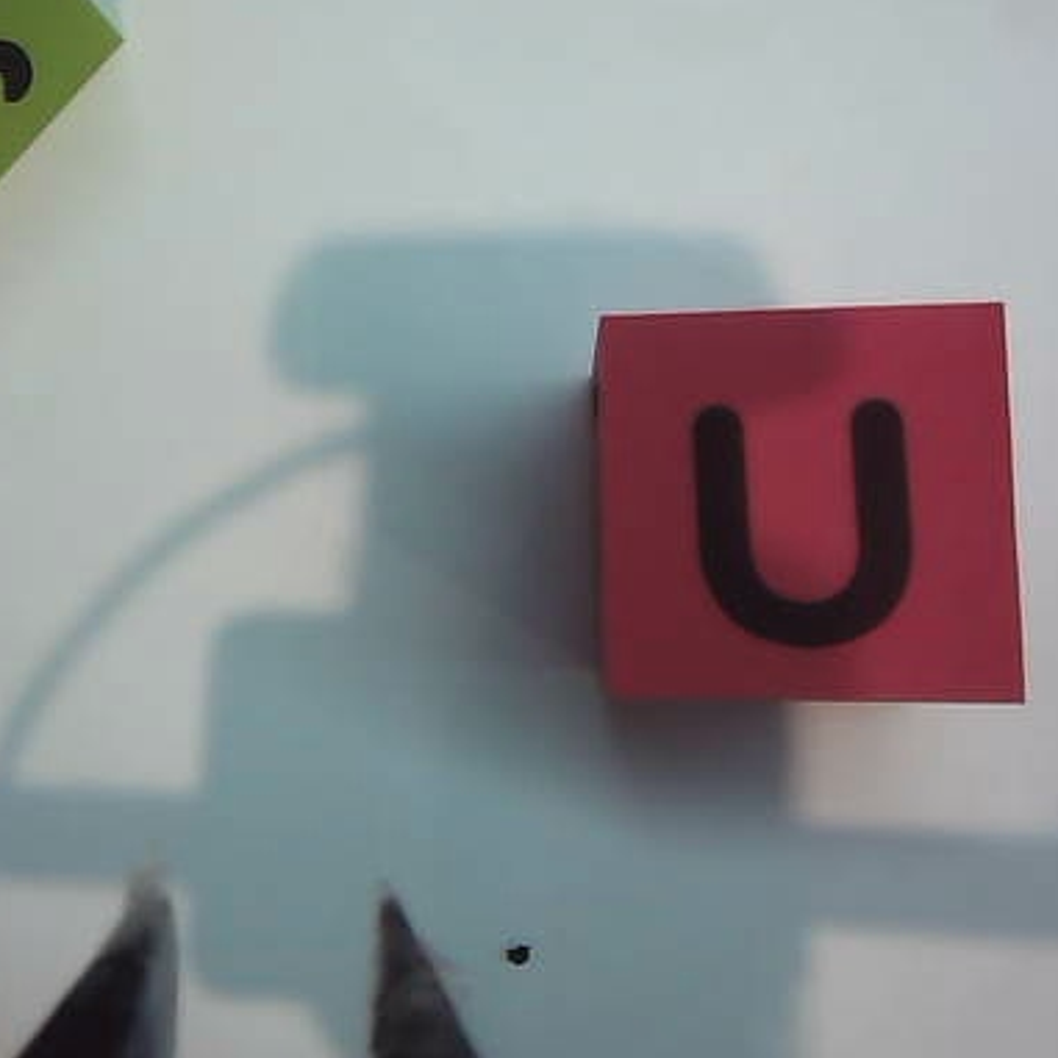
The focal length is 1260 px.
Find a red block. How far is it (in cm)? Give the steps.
Pixel: (806, 467)
Endpoints: (601, 514), (1012, 502)
Size in pixels = √((1012 − 601)² + (514 − 502)²) = 411 px
Actual size ≈ 5.1 cm
Depth = focal length × actual size / size in pixels = 1260 × 5.1 / 411 = 15.6 cm
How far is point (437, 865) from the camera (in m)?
0.21
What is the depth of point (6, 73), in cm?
21.6
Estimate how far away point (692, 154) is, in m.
0.22
